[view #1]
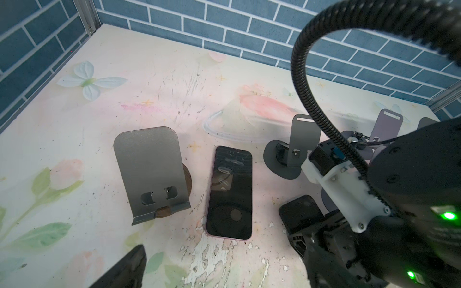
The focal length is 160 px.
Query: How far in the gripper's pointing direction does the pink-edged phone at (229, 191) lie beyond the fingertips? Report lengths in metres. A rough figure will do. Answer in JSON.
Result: {"estimate_m": 0.16}
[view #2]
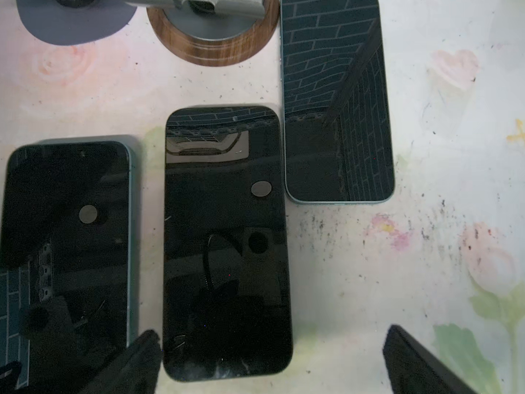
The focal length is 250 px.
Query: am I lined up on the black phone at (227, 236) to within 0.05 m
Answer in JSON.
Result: {"estimate": true}
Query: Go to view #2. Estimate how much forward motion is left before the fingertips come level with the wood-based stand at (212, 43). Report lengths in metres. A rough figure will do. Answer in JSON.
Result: {"estimate_m": 0.13}
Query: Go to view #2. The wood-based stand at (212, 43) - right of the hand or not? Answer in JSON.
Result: {"estimate": false}
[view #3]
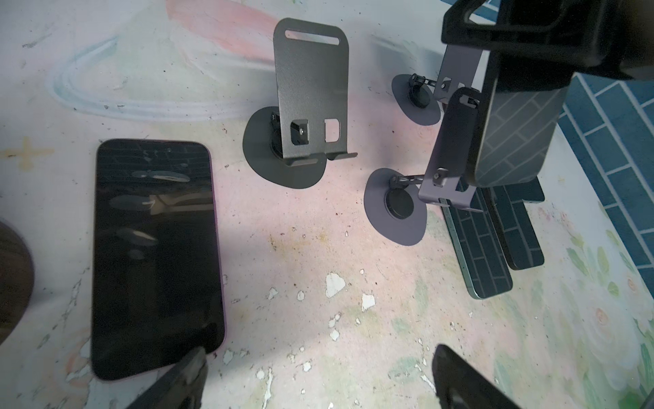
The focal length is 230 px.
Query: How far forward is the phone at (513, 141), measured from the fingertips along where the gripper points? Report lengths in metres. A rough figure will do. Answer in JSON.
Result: {"estimate_m": 0.06}
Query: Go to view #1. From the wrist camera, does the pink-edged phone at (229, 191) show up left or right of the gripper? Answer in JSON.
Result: {"estimate": "right"}
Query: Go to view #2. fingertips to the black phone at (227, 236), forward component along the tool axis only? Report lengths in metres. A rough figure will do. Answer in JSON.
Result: {"estimate_m": 0.06}
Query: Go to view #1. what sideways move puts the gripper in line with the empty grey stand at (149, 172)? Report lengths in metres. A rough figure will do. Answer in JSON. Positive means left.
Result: {"left_m": 0.09}
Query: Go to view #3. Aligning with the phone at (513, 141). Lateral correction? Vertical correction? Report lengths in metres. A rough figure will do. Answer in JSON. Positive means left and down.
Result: {"left_m": -0.10, "down_m": -0.07}
